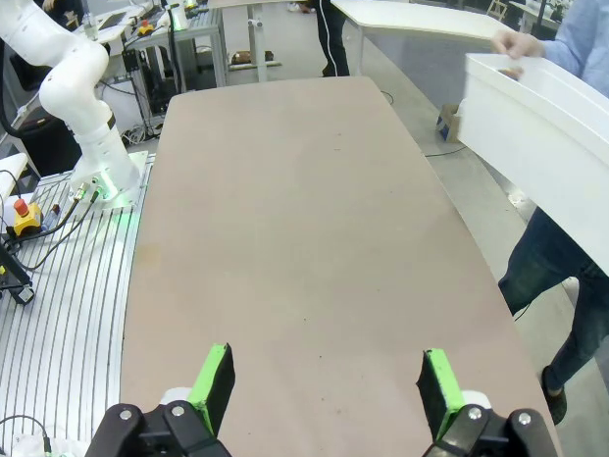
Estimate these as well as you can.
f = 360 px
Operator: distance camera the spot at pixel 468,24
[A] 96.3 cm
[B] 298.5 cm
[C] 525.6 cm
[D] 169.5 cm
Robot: [D] 169.5 cm
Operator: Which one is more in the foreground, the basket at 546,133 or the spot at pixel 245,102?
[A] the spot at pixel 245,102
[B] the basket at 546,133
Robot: [B] the basket at 546,133
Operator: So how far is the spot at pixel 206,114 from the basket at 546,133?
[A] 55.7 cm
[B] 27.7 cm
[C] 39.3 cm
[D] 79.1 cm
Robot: [D] 79.1 cm
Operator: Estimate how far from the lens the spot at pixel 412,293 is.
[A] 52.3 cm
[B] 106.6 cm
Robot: [A] 52.3 cm
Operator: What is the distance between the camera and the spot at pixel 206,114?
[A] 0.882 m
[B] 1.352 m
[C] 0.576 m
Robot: [A] 0.882 m
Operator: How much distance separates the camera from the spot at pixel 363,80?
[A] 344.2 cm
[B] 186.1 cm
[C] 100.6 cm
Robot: [C] 100.6 cm
